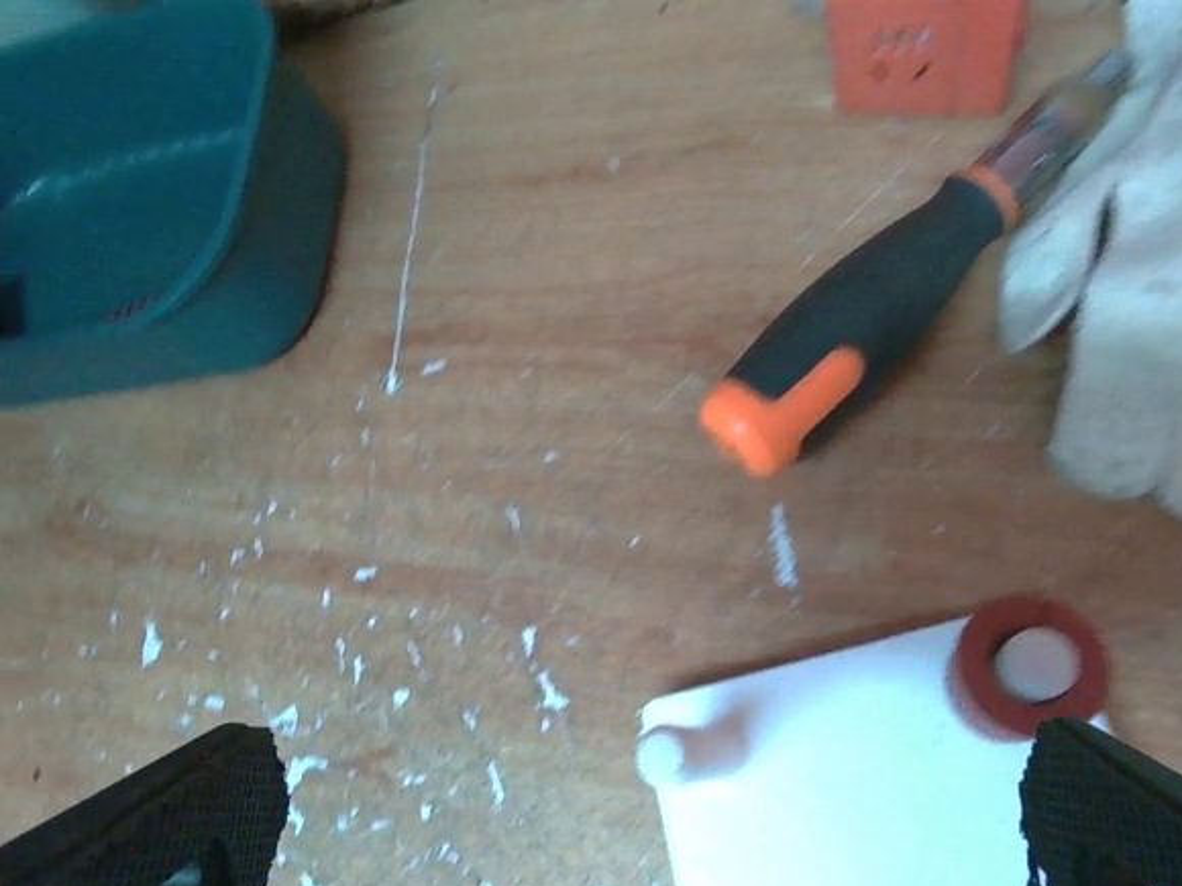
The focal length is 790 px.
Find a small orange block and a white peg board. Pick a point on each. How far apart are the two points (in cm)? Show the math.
Small orange block: pixel (922, 45), depth: about 25.7 cm
White peg board: pixel (897, 836), depth: about 20.6 cm
Gap across the image: about 23.7 cm
Depth gap = 25.7 - 20.6 = 5.1 cm
Straight-line distance = sqrt(gap across the image^2 + depth gap^2) = sqrt(23.7^2 + 5.1^2) = 24.2 cm
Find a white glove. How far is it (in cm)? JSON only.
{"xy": [1172, 306], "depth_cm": 20.2}
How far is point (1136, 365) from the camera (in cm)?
21.2
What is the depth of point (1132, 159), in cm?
22.5
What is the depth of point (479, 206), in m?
0.336
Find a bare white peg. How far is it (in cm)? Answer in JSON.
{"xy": [665, 756], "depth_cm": 17.0}
